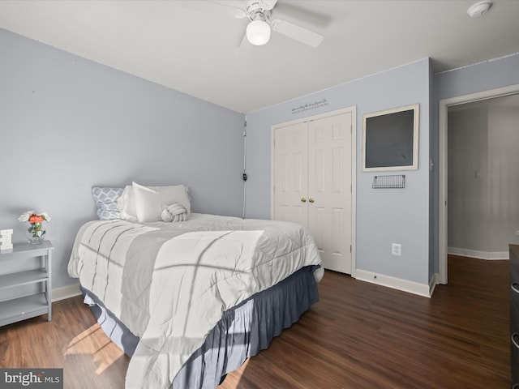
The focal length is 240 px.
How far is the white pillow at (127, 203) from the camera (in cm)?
250.8
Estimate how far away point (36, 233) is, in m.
2.070
